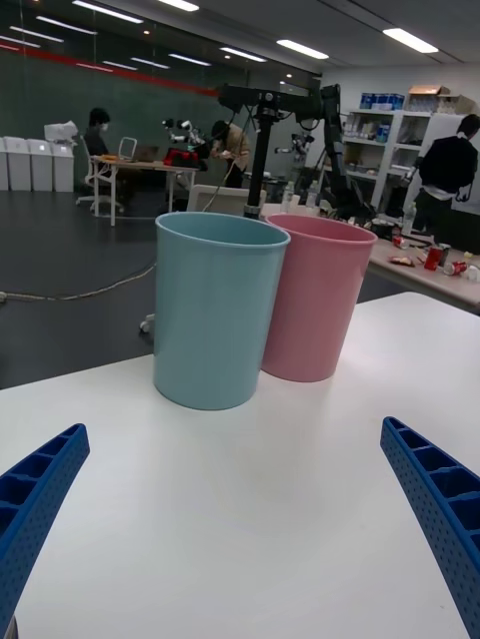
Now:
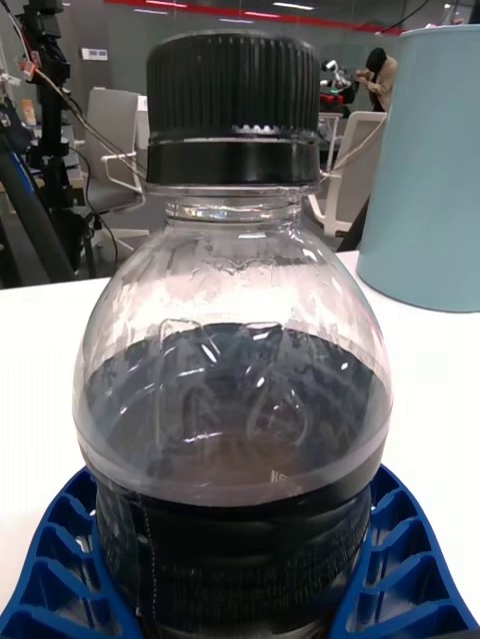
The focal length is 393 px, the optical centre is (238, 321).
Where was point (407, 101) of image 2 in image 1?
[160, 266]
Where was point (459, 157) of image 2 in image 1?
[194, 310]
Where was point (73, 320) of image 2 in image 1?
out of view
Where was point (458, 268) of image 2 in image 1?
[209, 379]
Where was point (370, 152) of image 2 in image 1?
hidden
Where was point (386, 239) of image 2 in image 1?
[161, 357]
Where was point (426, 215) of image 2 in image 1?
[182, 344]
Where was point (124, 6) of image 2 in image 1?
out of view
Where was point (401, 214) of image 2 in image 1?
[167, 341]
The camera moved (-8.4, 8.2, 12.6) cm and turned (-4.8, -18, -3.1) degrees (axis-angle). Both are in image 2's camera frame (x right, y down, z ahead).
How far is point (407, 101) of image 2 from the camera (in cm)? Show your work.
In image 1: (160, 266)
Lens distortion: small
Corrected for the turn = (160, 266) rotated by (4.8, 18, 3.1) degrees = (288, 232)
Parallax in y = 232 - 101 = 131 px
Pixels from centre = 232 - 321 = -89 px
Depth = (focal length × move down - pixels from centre × move ahead) / parallax = (393 × 8.2 - (-89) × 12.6) / 131 = (3222.6 - (-1121.4)) / 131 = 4344 / 131 = 33.2 cm
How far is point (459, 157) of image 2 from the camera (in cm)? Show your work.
In image 1: (194, 310)
Lens distortion: small
Corrected for the turn = (194, 310) rotated by (4.8, 18, 3.1) degrees = (320, 277)
Parallax in x = 320 - 459 = -139 px
Pixels from centre = 320 - 238 = 82 px
Depth = (focal length × move right - pixels from centre × move ahead) / parallax = (393 × (-8.4) - 82 × 12.6) / (-139) = (-3301.2 - 1033.2) / (-139) = -4334.4 / (-139) = 31.2 cm
